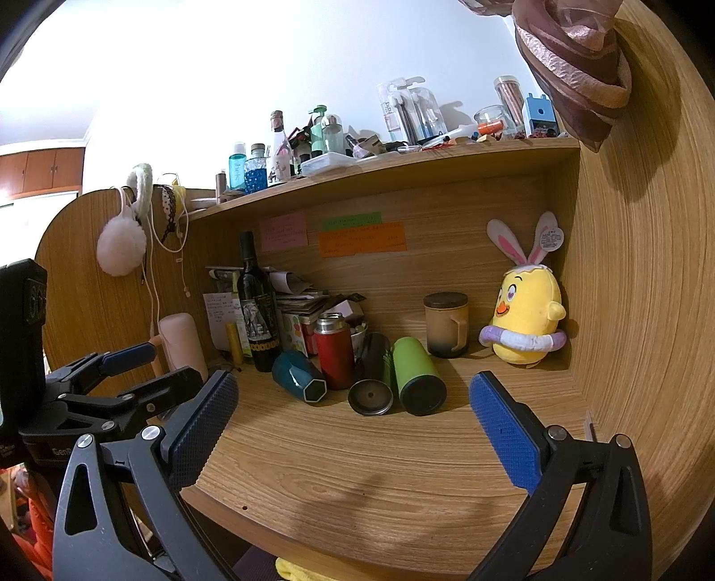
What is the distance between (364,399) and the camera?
0.384m

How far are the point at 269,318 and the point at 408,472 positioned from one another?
406mm

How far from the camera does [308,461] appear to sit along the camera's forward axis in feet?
0.969

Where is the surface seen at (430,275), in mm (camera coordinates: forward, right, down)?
(586, 171, -46)

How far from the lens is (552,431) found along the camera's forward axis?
0.204 ft

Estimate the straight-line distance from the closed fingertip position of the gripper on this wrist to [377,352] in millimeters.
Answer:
349

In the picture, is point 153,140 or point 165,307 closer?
point 165,307

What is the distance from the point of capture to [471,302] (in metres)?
0.564

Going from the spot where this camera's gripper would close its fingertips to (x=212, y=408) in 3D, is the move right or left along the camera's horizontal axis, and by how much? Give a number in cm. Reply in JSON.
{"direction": "left", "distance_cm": 5.2}

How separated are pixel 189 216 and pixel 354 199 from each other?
380 millimetres

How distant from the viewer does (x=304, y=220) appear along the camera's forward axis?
0.666m

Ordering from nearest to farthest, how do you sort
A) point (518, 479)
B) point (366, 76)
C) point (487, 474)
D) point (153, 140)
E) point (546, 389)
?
point (518, 479) → point (487, 474) → point (546, 389) → point (366, 76) → point (153, 140)

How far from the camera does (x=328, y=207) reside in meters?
0.635

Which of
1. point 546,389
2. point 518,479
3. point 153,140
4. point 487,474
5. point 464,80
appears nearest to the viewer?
point 518,479

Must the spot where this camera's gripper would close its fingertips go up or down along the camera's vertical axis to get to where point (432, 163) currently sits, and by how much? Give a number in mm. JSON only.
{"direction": "up", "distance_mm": 226}

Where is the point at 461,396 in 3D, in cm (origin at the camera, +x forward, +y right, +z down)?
(38.8, 17.2, 15.6)

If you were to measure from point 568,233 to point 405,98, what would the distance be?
414 millimetres

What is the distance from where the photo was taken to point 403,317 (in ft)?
2.071

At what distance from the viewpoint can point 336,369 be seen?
45.8 cm

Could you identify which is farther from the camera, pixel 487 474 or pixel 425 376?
pixel 425 376

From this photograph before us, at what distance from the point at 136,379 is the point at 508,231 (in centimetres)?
82.4

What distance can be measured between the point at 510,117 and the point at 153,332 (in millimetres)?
828

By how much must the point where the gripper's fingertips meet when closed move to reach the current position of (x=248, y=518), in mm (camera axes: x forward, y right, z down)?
(73, -108, 192)

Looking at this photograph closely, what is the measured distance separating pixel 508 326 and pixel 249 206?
1.724 ft

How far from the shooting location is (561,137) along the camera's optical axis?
0.803 ft

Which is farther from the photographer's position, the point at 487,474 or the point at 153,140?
the point at 153,140

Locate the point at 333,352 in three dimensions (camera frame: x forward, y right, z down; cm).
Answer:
(45.1, -3.1, 9.2)
